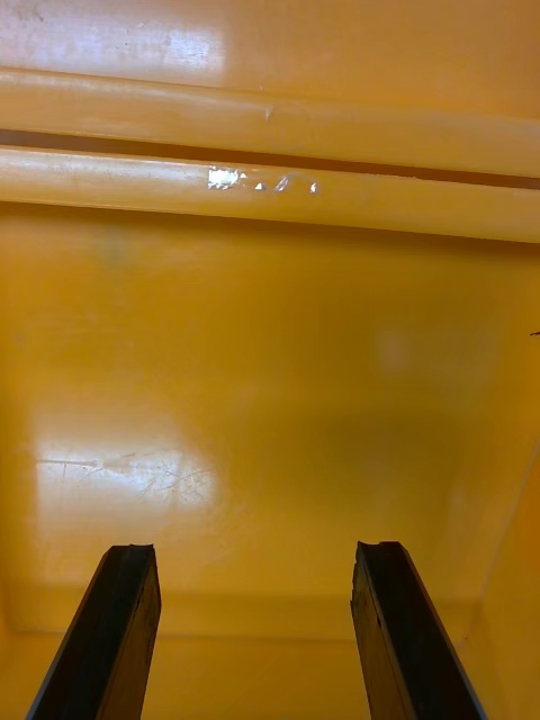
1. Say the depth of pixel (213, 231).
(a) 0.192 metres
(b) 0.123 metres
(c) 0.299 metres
a
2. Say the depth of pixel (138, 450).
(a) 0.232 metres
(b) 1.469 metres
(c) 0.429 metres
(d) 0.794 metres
a
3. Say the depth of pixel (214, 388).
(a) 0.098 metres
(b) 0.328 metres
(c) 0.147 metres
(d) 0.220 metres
d
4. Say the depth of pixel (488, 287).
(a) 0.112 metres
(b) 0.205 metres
b
